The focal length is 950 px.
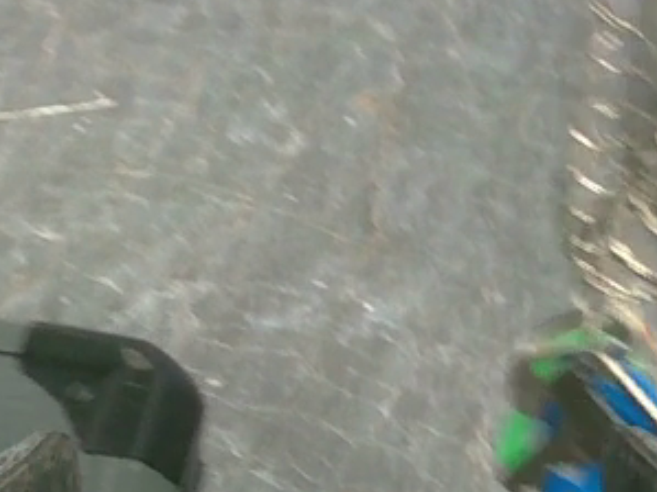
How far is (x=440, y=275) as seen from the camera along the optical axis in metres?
0.438

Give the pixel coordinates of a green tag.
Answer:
(526, 444)

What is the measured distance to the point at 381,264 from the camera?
0.438 m

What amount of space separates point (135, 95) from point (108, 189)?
75 millimetres

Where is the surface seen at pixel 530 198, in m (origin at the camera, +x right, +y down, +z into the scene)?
(0.103, -0.023, 0.487)

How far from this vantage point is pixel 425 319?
417 millimetres

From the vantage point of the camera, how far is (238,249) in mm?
433

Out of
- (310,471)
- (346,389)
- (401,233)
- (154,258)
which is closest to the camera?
(310,471)

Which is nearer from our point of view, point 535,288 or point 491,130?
point 535,288

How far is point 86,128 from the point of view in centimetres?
47.9

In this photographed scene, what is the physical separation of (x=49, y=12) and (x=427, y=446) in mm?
337

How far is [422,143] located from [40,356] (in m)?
0.297

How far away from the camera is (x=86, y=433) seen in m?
0.234

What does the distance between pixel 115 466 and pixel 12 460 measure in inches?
3.97

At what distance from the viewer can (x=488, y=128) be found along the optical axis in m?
0.526

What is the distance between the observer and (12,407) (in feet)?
0.783

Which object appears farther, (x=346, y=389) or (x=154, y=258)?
(x=154, y=258)

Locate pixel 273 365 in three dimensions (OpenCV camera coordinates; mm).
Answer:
(-22, 49, 386)
